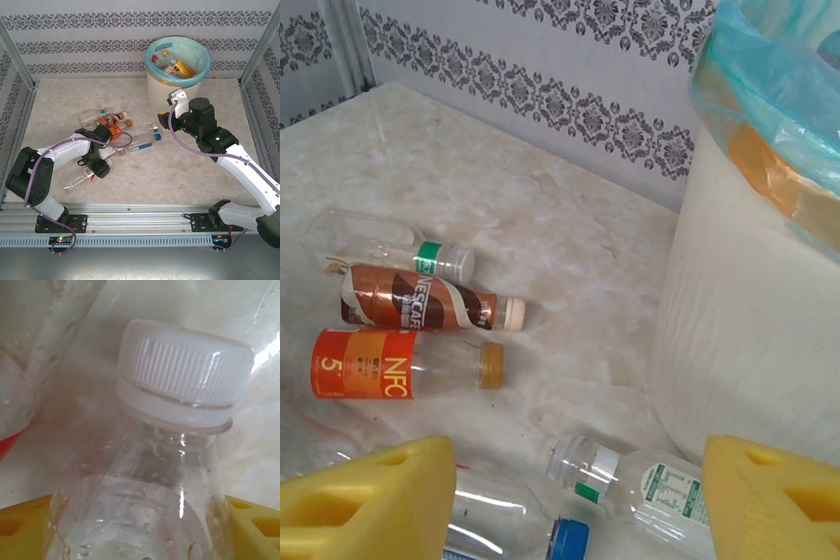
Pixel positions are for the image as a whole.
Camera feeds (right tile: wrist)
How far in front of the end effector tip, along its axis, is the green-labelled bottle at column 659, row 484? 15.5 centimeters
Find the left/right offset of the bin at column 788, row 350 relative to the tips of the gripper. Right by 10.4 centimeters
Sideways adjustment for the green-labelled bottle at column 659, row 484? Right by 5.7 centimeters
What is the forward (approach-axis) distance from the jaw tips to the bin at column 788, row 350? 12.1 centimeters
